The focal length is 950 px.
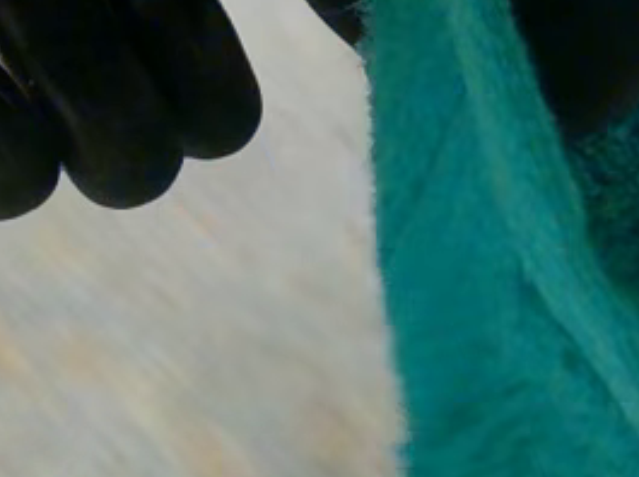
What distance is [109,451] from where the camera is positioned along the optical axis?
48.3 centimetres

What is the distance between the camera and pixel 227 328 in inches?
19.24

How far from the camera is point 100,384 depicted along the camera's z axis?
490mm

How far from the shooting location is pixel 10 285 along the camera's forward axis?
50.4 centimetres

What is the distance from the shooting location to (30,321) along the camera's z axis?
1.637 ft

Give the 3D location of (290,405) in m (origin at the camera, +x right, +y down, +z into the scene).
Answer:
(-0.015, 0.084, 0.478)

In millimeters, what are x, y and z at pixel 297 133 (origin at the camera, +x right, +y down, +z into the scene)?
(-12, -56, 503)

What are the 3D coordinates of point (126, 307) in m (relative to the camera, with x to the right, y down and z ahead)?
(-0.102, 0.036, 0.496)

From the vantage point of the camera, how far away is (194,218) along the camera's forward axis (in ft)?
1.644

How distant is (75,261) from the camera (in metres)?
0.504

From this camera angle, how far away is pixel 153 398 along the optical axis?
48.6 centimetres

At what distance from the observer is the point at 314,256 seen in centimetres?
49.1
